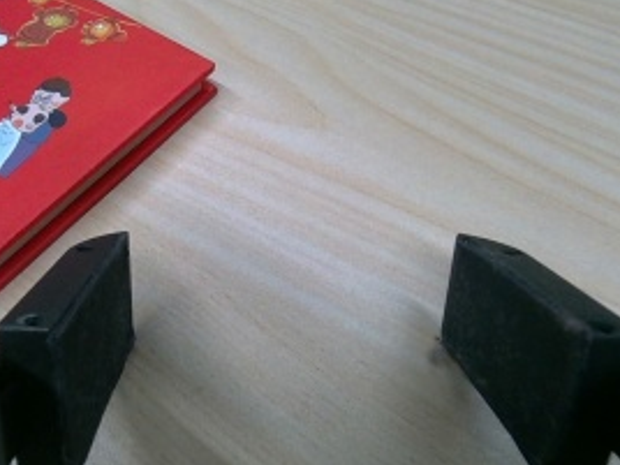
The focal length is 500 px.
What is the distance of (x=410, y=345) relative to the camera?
0.355ft

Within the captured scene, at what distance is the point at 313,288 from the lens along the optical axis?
112 mm

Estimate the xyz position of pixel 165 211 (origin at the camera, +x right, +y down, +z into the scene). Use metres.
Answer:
(-0.035, -0.005, 0.117)

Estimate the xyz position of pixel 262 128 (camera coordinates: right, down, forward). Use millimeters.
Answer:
(-13, -28, 134)

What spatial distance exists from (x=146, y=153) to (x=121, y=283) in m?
0.053

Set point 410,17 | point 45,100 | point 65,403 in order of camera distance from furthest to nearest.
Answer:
1. point 410,17
2. point 45,100
3. point 65,403

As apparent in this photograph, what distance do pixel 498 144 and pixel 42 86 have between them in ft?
0.390

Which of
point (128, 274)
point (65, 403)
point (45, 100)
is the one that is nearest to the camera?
point (65, 403)

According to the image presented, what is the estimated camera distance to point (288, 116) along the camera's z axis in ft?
0.449

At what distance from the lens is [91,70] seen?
123 millimetres

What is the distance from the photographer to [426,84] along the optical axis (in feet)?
0.489

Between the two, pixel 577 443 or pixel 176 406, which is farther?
pixel 176 406

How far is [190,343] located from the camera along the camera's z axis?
0.335 ft

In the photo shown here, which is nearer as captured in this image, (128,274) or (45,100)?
(128,274)

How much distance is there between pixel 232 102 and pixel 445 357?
8.4cm

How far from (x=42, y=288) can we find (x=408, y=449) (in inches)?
2.82

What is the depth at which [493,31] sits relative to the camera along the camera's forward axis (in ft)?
0.539

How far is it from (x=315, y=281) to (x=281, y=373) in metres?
0.022

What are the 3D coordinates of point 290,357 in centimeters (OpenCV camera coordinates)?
(-0.4, 2.6, 10.3)

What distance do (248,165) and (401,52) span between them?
0.063 meters

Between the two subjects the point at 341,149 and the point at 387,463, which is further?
the point at 341,149

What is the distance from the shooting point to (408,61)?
0.153m

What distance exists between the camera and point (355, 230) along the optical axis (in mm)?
121
